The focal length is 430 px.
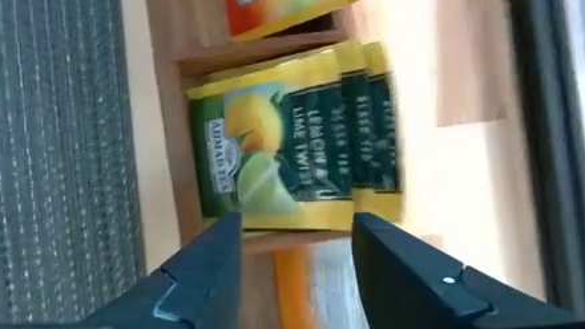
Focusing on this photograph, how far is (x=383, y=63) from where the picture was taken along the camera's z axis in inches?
6.19

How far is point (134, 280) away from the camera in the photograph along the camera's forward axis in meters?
0.202

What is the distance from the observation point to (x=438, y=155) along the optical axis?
23.2 cm

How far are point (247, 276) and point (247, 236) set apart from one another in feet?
0.124

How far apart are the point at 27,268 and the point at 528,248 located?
0.837 feet

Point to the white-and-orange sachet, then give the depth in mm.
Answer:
(327, 311), 188 mm

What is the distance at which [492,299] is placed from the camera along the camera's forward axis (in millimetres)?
67

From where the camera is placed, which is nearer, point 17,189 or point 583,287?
point 17,189

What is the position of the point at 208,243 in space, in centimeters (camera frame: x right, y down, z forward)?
(-1.7, 1.5, 8.4)

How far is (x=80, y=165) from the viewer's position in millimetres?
197

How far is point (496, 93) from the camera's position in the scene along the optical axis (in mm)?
238

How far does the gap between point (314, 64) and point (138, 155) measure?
0.312ft

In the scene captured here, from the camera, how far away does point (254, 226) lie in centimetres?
18.1

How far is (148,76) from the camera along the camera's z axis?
20.3 cm

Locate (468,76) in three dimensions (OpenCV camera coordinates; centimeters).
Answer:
(9.2, -4.7, 23.5)

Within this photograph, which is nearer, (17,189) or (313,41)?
(313,41)

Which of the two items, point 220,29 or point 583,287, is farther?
point 583,287

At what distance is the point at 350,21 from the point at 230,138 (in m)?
0.068
